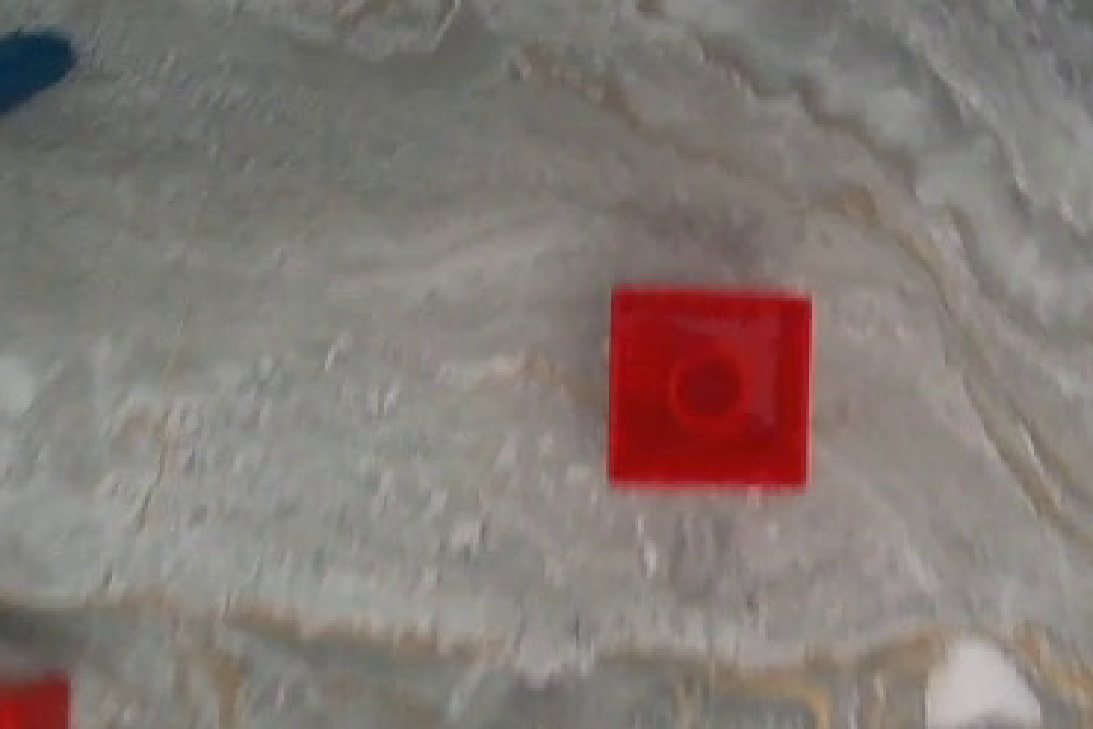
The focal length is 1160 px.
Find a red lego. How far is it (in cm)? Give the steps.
Location: (713, 367)
Edge pixels: (609, 385), (807, 390)
Apparent size = sqrt((807 - 609)^2 + (390 - 385)^2) = 198 px
True size ≈ 3.1 cm
Depth = focal length * true size / apparent size = 1160 * 3.1 / 198 = 18.2 cm
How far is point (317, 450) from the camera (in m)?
0.202
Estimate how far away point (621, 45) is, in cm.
20.4
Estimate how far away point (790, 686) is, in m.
0.208
